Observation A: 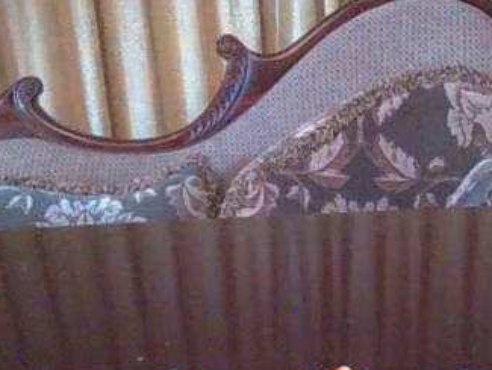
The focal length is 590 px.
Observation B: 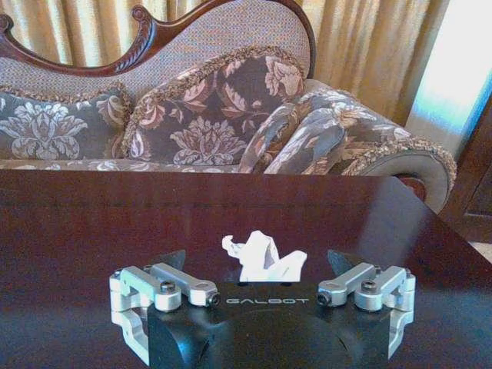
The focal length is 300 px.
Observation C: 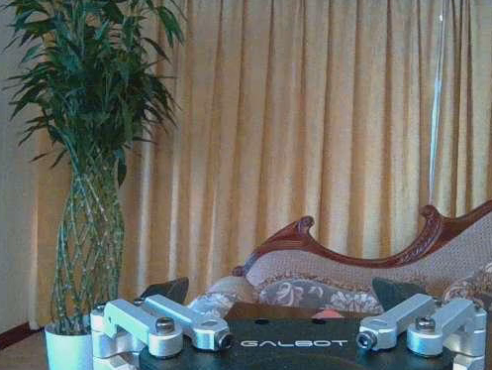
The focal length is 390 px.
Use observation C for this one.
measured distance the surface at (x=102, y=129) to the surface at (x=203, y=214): 0.88 m
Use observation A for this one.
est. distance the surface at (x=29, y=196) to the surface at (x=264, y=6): 1.05 m
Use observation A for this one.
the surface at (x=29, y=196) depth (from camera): 1.49 m
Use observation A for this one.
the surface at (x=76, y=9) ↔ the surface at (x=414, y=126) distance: 1.32 m
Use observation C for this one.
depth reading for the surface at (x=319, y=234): 2.34 m
